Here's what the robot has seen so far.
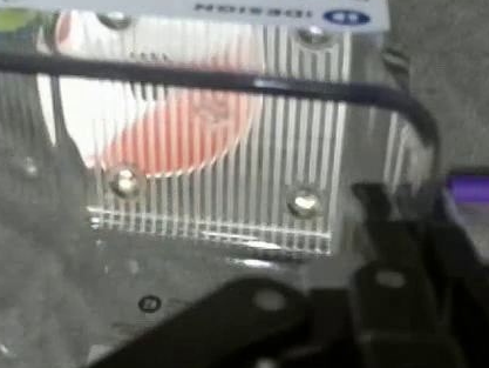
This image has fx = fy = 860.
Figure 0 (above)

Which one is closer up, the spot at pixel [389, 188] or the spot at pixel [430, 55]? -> spot at pixel [389, 188]
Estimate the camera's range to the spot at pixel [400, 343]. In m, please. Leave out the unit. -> 0.104
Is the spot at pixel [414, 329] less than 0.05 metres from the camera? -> nope
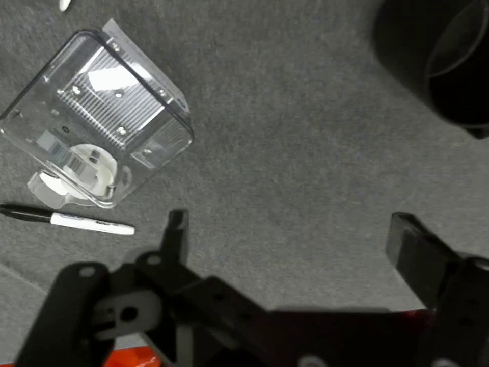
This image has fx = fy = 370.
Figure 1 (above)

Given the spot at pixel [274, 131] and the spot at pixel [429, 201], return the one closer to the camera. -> spot at pixel [274, 131]
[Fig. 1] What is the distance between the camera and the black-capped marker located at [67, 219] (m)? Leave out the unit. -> 0.373
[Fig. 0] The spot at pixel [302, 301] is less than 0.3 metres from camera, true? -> yep
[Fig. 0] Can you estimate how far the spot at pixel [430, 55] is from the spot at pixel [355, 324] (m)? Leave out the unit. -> 0.303
